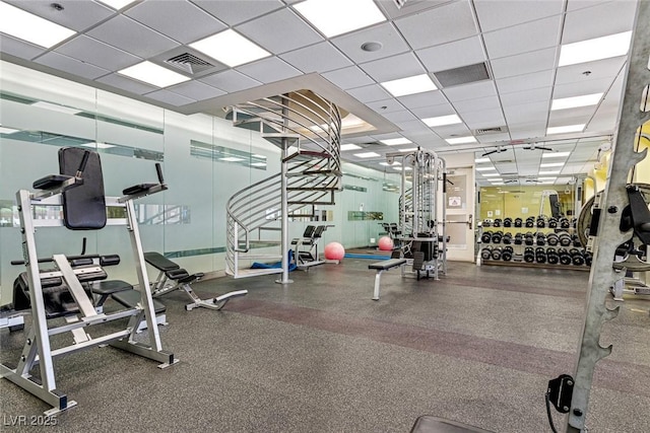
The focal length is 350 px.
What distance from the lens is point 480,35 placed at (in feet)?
11.0

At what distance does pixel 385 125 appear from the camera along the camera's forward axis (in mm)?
6566

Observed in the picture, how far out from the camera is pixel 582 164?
10945 millimetres

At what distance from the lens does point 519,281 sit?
19.9 ft

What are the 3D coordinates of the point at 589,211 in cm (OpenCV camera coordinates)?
(260, -5, 343)

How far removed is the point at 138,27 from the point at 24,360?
284 cm

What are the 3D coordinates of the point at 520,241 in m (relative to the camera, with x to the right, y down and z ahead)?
(4.47, 0.58, 7.98)

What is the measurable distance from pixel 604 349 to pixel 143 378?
254cm

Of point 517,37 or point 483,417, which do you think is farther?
point 517,37

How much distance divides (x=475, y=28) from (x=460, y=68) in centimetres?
86

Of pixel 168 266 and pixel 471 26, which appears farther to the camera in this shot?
pixel 168 266

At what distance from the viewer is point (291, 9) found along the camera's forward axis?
116 inches

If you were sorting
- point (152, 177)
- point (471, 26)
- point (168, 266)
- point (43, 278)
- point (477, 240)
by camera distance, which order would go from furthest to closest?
point (477, 240) → point (152, 177) → point (168, 266) → point (471, 26) → point (43, 278)

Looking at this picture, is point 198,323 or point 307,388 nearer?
point 307,388

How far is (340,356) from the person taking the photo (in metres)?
2.70

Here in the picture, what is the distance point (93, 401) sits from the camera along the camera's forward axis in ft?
6.79

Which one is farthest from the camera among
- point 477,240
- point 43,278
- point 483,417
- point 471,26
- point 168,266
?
point 477,240

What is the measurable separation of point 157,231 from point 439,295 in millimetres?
4353

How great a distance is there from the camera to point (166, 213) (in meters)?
5.59

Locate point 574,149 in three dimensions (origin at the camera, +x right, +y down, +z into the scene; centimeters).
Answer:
(619, -166, 866)

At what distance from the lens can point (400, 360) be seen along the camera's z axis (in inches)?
104

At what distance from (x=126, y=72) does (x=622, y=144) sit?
4.77m

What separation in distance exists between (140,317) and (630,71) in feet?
10.4
